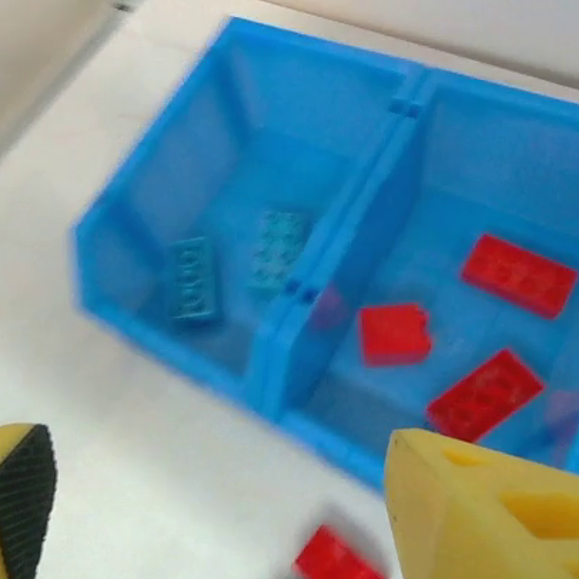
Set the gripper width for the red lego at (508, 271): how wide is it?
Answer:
Looks like 36 mm.
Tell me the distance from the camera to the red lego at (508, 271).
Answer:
It's 374 mm away.
